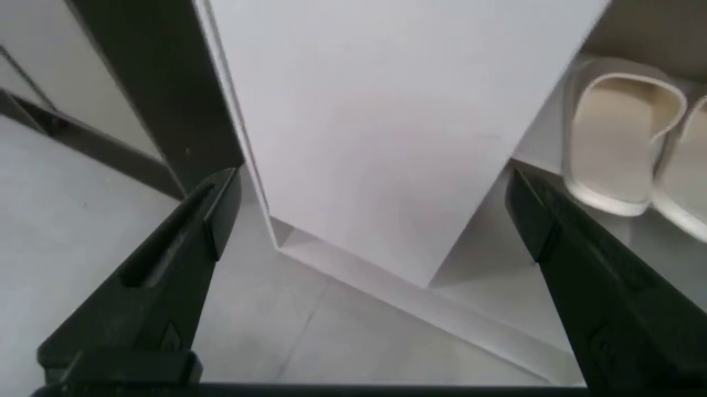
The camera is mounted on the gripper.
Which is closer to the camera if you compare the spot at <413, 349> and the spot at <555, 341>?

The spot at <555, 341> is nearer the lens.

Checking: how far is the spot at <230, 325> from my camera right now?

I'd estimate 26.0 inches.

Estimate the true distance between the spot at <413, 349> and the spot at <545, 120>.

Roughly 16.7 inches.

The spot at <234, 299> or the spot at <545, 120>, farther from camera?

The spot at <234, 299> lies farther out.

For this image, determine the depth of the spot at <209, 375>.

Depth: 24.1 inches.

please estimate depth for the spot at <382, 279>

26.2 inches or so.

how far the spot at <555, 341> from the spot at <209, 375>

approx 21.5 inches

